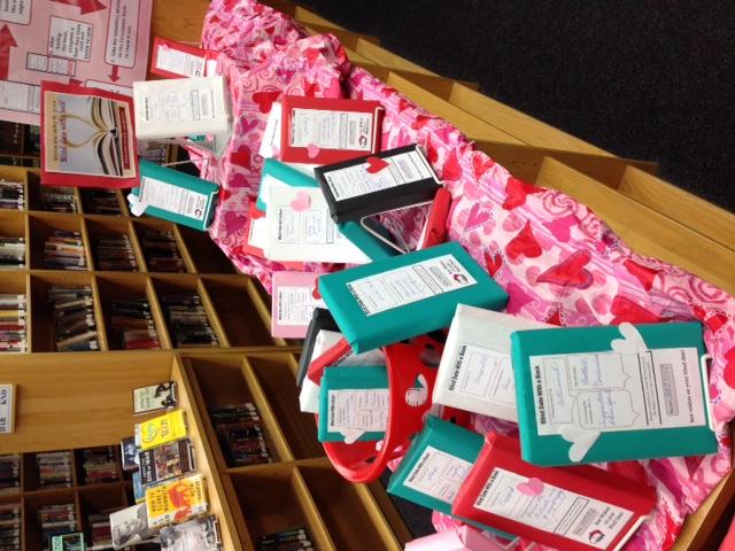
Does the yellow book cover @ (x=176, y=501) measure less than 9 centimetres from side to side? (Y/N)
N
How far is the yellow book cover @ (x=176, y=501) to the shelf compartment @ (x=231, y=392) (centimeters)?
Approximately 65 centimetres.
Which one's nearer, the yellow book cover @ (x=176, y=501) or the shelf compartment @ (x=231, y=392)?
the yellow book cover
